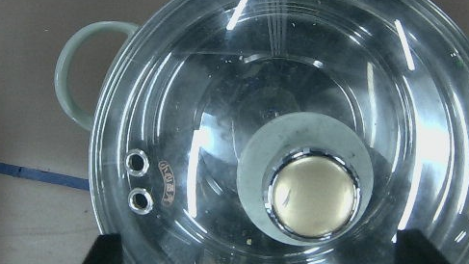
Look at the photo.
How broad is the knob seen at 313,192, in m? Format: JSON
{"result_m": 0.039}
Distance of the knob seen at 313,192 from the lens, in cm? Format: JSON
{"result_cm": 20.2}
